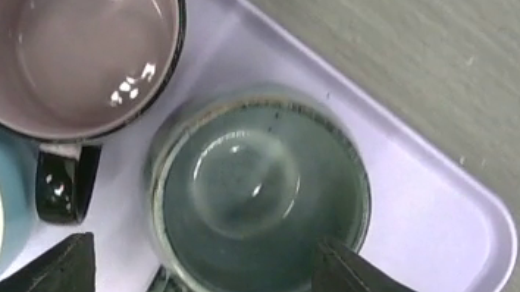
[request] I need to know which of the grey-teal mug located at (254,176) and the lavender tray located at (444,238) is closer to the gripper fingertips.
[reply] The grey-teal mug
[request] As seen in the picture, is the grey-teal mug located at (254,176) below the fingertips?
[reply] No
